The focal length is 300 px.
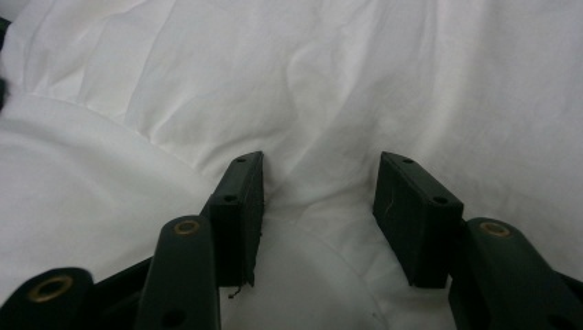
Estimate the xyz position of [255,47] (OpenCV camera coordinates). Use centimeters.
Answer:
(-1.9, -6.1, 15.4)

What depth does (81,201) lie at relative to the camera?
147mm

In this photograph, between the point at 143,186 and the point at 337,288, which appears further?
the point at 143,186

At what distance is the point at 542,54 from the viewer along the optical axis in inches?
5.40

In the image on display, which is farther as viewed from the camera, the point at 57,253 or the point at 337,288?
the point at 57,253

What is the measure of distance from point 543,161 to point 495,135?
17 mm

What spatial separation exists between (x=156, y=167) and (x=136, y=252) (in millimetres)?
43

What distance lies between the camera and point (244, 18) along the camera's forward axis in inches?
6.49

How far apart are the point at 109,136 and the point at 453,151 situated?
17.0 cm

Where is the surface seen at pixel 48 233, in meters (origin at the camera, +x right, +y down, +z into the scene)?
(-0.115, 0.033, 0.141)

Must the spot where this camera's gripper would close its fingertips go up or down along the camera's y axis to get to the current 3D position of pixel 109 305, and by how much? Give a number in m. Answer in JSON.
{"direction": "down", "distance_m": 0.022}

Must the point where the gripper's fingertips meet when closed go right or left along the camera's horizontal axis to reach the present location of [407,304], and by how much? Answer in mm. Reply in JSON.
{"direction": "right", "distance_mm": 27}

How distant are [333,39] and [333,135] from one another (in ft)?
0.177

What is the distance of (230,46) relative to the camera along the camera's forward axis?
0.528 ft

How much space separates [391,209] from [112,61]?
0.590ft

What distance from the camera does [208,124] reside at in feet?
0.470

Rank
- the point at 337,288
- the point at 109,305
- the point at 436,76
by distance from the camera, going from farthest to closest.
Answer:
1. the point at 436,76
2. the point at 337,288
3. the point at 109,305

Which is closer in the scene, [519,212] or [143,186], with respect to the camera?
[519,212]

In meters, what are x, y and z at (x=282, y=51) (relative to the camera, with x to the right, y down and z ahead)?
(-0.004, -0.056, 0.147)

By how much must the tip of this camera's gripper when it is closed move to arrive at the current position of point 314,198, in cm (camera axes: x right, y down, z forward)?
(0.1, 0.7, 1.0)

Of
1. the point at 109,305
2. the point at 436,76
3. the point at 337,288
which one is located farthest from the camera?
the point at 436,76

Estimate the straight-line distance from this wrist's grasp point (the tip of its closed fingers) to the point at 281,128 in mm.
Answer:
34

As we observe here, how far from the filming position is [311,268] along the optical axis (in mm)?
103

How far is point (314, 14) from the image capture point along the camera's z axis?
0.498ft

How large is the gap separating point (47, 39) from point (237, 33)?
13.2 centimetres

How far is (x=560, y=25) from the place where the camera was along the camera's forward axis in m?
0.139

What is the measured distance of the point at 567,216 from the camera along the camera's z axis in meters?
0.095
